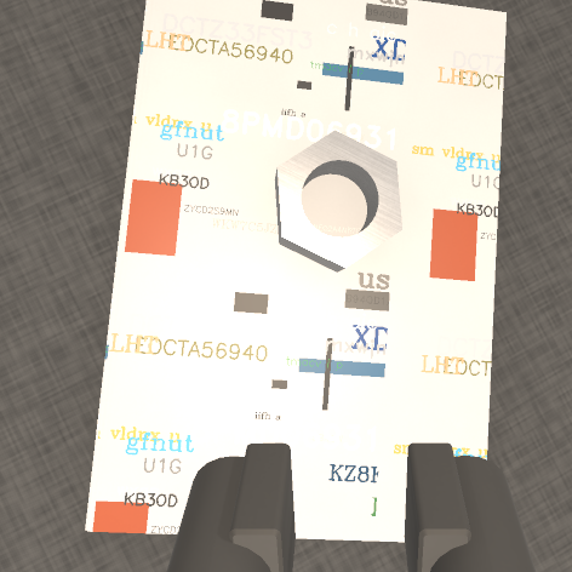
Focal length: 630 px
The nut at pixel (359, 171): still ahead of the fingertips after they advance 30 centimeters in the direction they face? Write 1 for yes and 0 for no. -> 0
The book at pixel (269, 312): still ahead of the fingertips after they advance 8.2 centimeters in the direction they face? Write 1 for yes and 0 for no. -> 1
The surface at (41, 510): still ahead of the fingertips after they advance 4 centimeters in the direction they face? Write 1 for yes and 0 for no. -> 1
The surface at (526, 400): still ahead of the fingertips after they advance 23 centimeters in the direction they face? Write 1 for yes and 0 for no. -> 0
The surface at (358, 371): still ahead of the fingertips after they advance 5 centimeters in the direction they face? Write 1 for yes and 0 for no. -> 1
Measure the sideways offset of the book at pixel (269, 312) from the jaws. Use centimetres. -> left: 2.6 centimeters
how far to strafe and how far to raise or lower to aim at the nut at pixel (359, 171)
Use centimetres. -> right: 0.4 centimeters / up: 0.9 centimeters
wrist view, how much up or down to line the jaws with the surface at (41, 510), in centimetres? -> down: 9.5 centimeters
